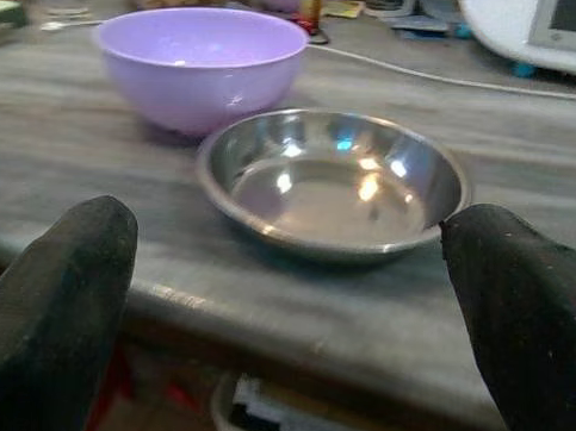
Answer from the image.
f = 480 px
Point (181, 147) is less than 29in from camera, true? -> Yes.
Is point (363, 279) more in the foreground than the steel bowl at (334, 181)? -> Yes.
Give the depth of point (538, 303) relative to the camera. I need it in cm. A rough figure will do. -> 7cm.
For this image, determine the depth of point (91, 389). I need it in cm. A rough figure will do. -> 8cm.
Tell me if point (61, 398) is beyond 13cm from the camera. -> No.
